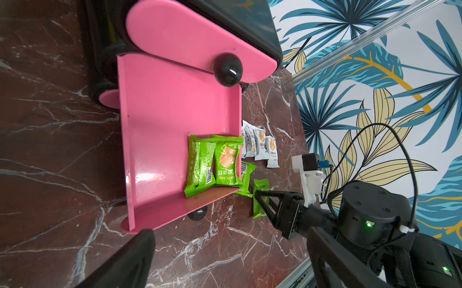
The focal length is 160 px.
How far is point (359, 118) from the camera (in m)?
0.638
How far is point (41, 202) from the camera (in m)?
0.158
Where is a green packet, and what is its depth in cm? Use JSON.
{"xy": [227, 149], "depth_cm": 26.2}
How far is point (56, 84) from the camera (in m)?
0.187
